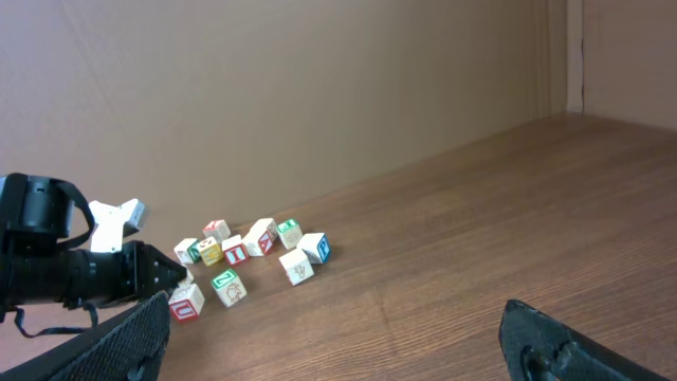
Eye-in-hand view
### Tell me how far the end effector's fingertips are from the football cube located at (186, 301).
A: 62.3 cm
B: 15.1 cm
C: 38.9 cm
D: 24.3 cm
C

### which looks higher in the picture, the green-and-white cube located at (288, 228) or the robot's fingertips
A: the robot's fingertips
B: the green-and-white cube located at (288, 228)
B

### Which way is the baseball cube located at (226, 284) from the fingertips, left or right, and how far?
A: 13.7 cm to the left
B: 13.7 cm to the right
A

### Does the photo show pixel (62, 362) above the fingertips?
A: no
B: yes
A

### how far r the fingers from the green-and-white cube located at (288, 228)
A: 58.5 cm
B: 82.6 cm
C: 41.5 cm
C

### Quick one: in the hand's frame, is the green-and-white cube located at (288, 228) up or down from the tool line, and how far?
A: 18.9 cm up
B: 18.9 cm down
B

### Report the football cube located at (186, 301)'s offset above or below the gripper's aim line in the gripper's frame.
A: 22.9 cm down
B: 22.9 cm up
A

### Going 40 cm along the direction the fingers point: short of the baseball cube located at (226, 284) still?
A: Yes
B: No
B

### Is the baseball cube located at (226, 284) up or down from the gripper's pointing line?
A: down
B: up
A

